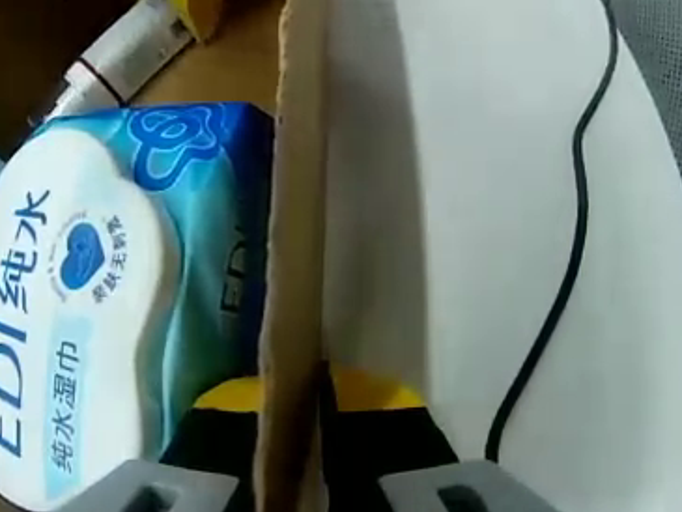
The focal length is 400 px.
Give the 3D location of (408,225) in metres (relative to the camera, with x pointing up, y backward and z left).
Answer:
(0.010, -0.138, -0.024)

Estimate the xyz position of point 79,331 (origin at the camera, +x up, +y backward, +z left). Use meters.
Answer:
(-0.019, -0.073, 0.057)

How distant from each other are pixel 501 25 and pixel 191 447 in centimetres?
20.8

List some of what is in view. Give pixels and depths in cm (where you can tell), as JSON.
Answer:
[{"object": "white pump bottle", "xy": [126, 51], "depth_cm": 14.0}, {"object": "white table", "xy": [466, 114], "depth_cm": 14.8}, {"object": "open cardboard shoe box", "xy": [298, 77]}, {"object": "black cable", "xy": [582, 215]}]

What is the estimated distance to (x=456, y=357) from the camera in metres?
0.12

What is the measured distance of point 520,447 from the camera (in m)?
0.11

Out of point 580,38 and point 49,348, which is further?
point 580,38

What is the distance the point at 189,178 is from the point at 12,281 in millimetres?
57

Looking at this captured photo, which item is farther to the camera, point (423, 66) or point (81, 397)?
point (423, 66)

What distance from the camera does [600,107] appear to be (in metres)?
0.14

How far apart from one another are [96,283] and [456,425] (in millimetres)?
113

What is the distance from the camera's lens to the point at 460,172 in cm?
14.1

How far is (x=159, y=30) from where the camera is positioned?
0.480 ft

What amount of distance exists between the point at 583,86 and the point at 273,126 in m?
0.15

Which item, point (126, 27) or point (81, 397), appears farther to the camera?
point (126, 27)

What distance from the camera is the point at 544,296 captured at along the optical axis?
12.7 cm

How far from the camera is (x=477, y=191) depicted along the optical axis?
13.9 centimetres

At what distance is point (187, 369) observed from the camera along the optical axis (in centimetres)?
8.2
